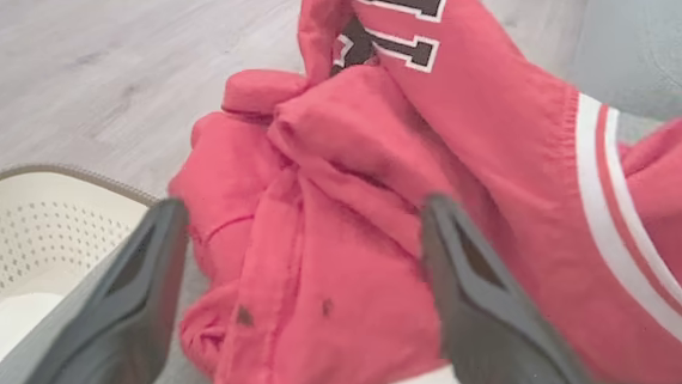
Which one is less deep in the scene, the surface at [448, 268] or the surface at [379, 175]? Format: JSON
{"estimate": "surface at [448, 268]"}
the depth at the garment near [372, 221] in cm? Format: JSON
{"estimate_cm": 21.3}
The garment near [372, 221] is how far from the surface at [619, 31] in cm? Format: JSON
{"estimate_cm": 64.4}
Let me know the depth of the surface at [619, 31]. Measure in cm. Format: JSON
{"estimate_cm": 72.7}
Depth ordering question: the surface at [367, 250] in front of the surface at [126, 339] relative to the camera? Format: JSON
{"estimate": false}
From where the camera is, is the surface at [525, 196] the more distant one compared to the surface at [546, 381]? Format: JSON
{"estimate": true}
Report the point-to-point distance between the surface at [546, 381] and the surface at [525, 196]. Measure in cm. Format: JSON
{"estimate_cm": 14.7}
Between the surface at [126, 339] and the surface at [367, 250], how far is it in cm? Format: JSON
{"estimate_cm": 13.9}
